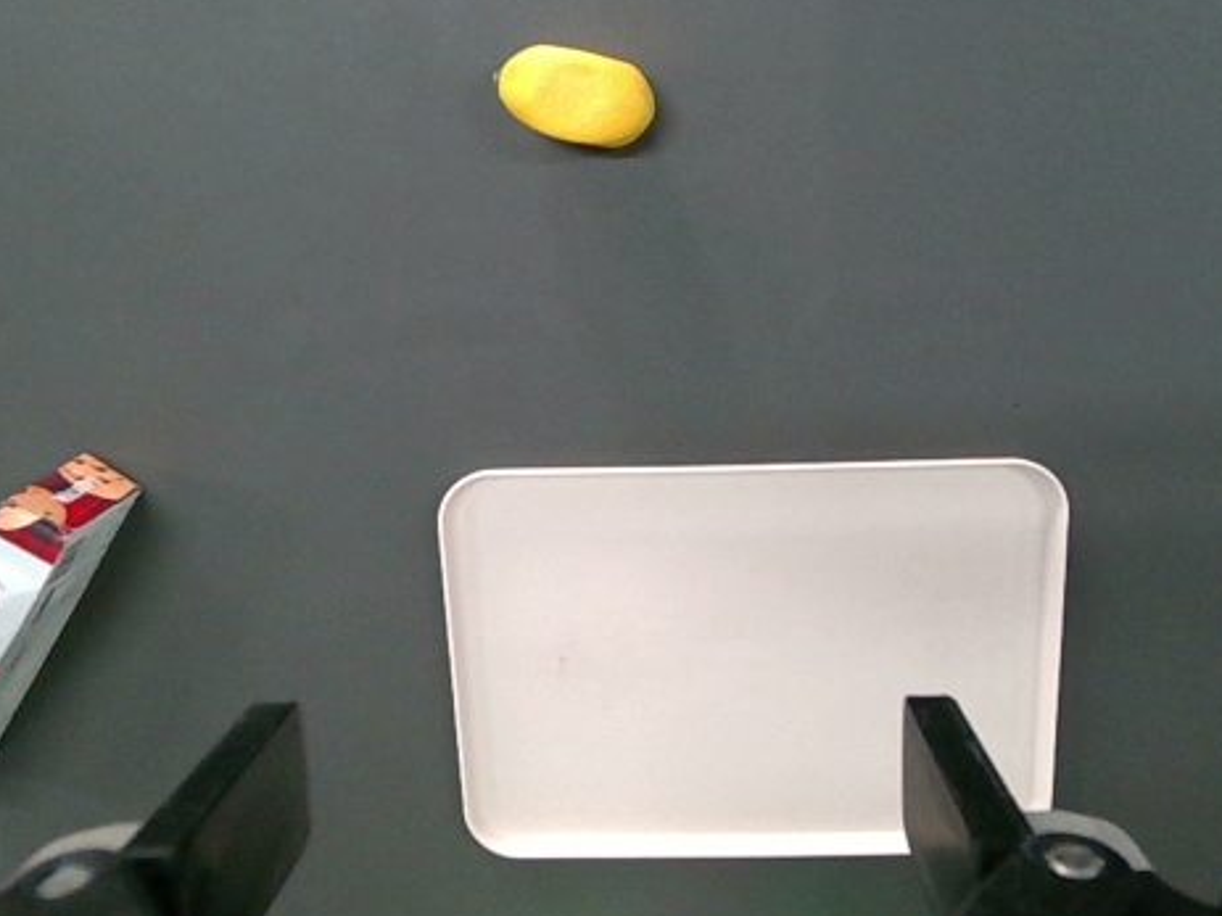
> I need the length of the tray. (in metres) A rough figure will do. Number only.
0.38
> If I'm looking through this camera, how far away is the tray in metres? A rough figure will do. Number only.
0.66
